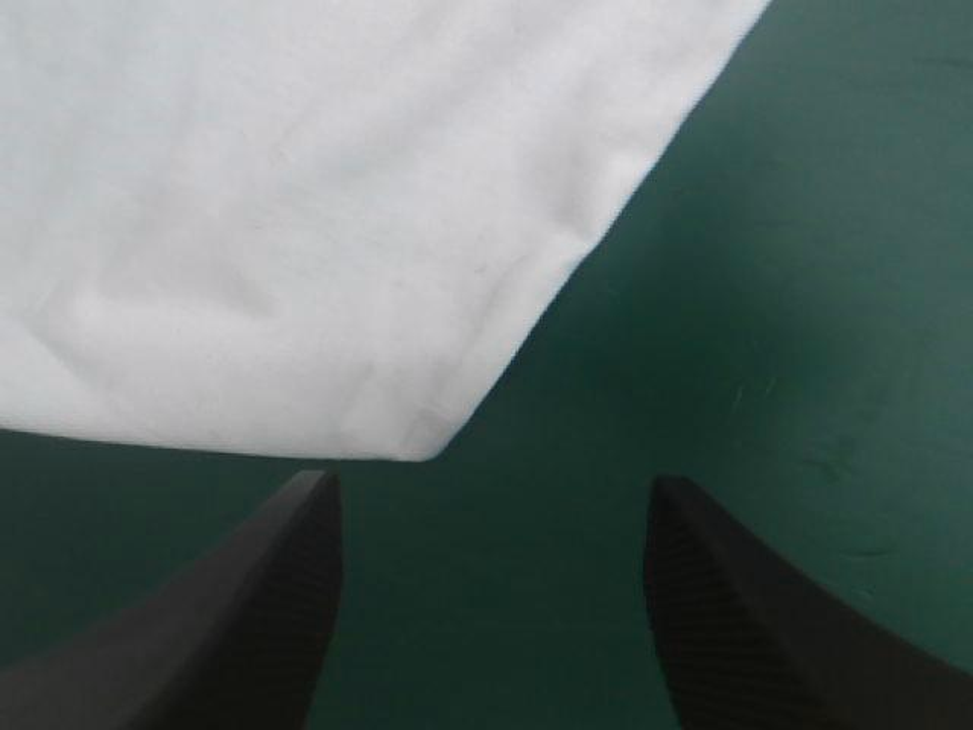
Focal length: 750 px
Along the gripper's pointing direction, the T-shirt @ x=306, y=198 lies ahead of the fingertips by 7.5 cm.
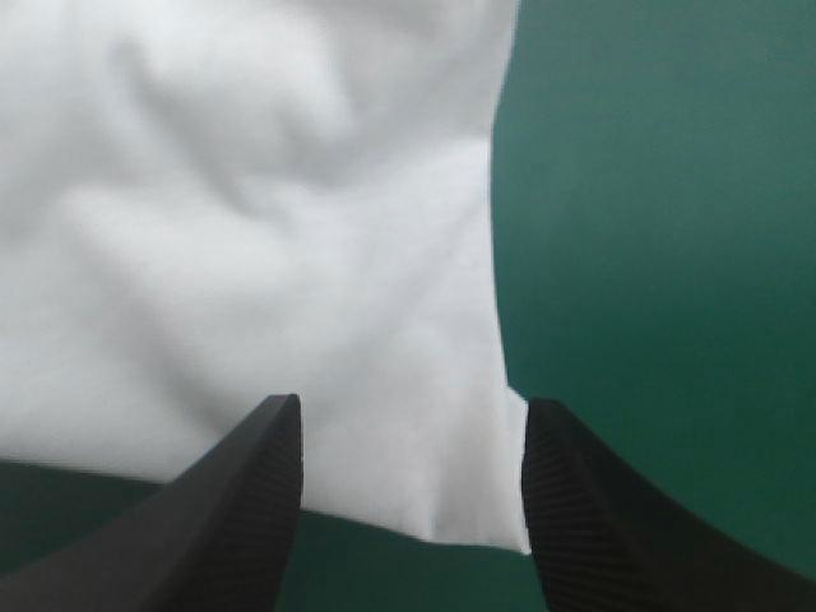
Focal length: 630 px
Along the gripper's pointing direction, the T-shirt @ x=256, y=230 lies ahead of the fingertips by 2.5 cm.
